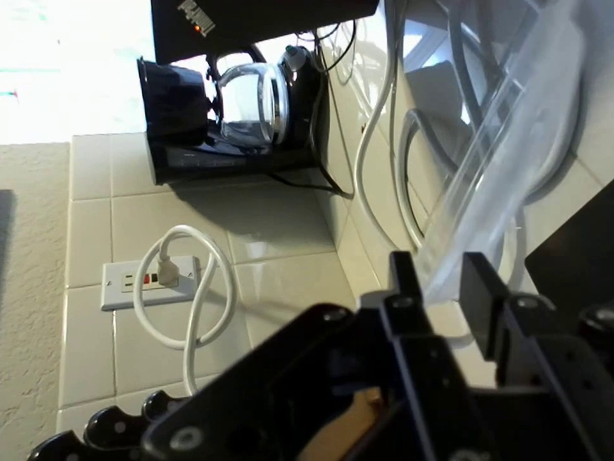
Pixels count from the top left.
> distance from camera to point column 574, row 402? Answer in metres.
Roughly 0.079 metres
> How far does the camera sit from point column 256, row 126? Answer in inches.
Roughly 27.5 inches
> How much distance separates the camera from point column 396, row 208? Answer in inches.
Roughly 19.3 inches
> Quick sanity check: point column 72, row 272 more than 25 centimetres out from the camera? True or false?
True
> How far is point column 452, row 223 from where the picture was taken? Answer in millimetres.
Roughly 393 millimetres
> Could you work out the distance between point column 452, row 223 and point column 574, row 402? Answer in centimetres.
Roughly 32.5 centimetres
